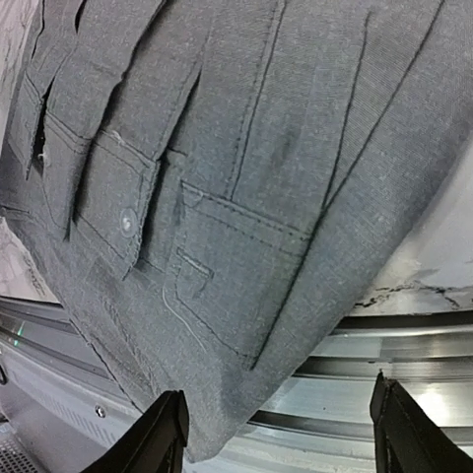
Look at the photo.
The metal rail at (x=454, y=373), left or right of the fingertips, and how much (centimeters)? right: 5.5
